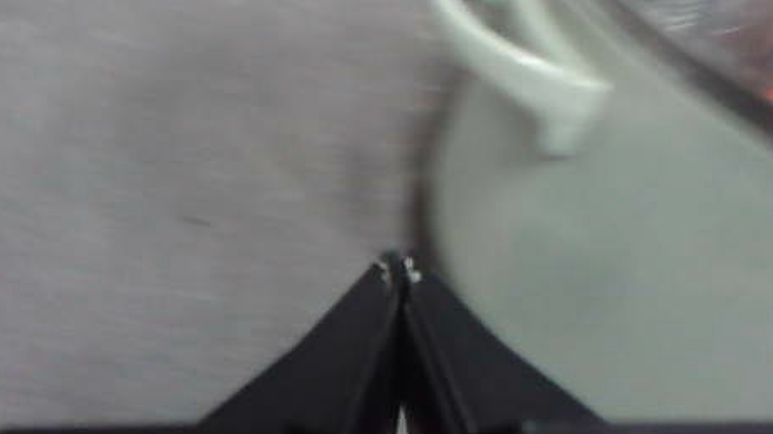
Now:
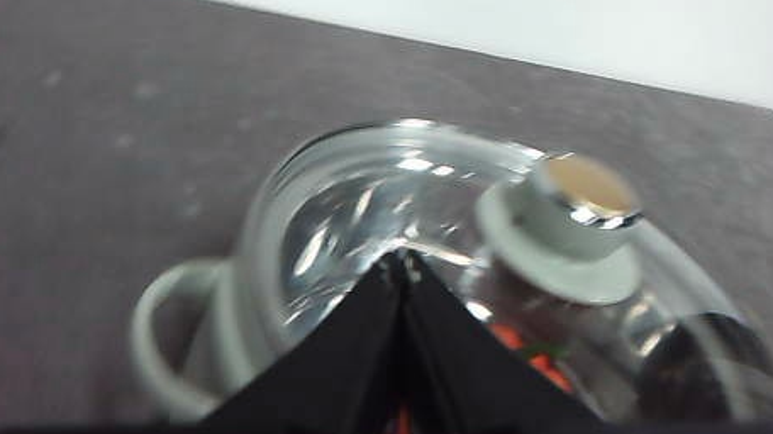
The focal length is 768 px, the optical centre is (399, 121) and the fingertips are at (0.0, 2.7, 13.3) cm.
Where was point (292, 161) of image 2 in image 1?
out of view
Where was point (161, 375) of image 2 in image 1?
[488, 35]
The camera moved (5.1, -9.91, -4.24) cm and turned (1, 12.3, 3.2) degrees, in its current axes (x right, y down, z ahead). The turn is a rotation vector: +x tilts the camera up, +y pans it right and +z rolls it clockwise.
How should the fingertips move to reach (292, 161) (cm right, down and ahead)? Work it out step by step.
In image 1: out of view, so can't triangulate
Depth by eye ≈ 34.2 cm
Right of the camera = (x - centre x) × depth / focal length = (292 - 399) × 34.2 / 768 = -4.8 cm
Down from the camera = (y - centre y) × depth / focal length = (161 - 121) × 34.2 / 768 = 1.8 cm
From the fingertips = (right, down, depth) - fingertips = (-4.8, 1.8, 34.2) - (0.0, 2.7, 13.3) = (-4.8, -0.9, 20.9) cm
If I closed now, would that point be between the fingertips? no
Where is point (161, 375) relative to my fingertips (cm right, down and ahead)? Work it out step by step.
In image 1: (488, 35)
Lens distortion: small
Without the rotation = (488, 35) rotated by (-1, -12.3, -3.2) degrees = (318, 48)
Shift in y = 48 - 375 = -327 px
Pixels from centre = 48 - 121 = -73 px
Depth = (focal length × move down - pixels from centre × move ahead) / shift = (768 × (-9.91) - (-73) × (-4.24)) / (-327) = (-7610.88 - 309.52) / (-327) = -7920.4 / (-327) = 24.2 cm
Right of the camera = (x - centre x) × depth / focal length = (161 - 399) × 24.2 / 768 = -7.5 cm
Down from the camera = (y - centre y) × depth / focal length = (375 - 121) × 24.2 / 768 = 8.0 cm
From the fingertips = (right, down, depth) - fingertips = (-7.5, 8.0, 24.2) - (0.0, 2.7, 13.3) = (-7.5, 5.3, 10.9) cm
If I closed now, would that point be between the fingertips? no
